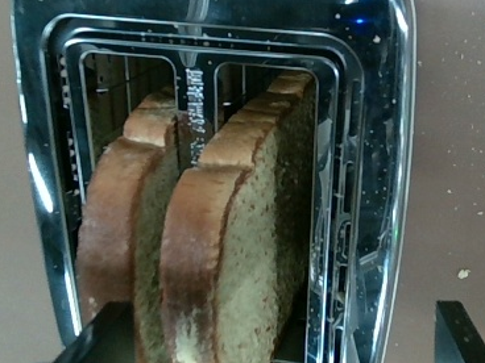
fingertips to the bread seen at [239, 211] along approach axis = 5mm.
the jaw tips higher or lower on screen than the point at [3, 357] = Higher.
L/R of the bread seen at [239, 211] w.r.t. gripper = Left.
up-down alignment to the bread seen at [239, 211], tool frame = Up 32mm.
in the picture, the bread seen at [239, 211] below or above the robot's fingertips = Above.
